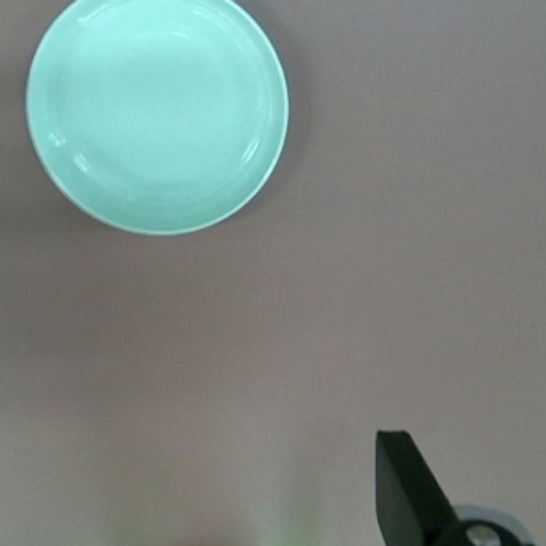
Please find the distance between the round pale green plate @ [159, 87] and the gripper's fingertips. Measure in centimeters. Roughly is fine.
38 centimetres, roughly.
